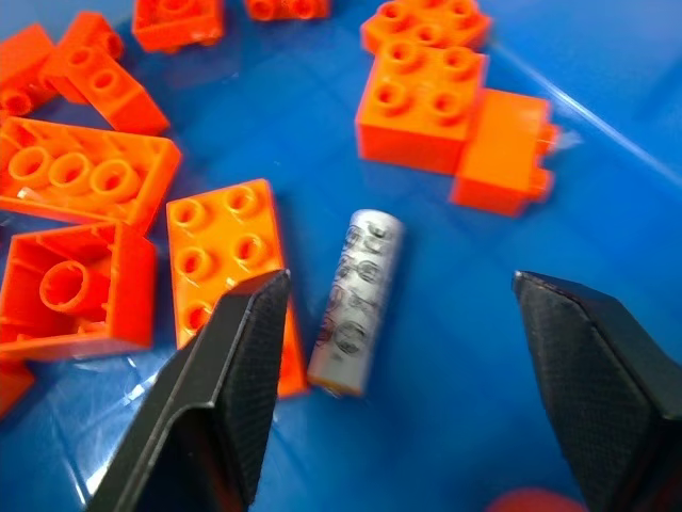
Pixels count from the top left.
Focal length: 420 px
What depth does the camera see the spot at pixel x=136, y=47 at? 178 mm.
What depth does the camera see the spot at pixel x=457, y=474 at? 101 mm.
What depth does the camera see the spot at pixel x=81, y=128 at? 136 mm.
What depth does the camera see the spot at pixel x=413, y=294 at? 123 mm.
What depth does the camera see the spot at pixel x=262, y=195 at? 128 mm.
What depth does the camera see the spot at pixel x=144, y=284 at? 122 mm.
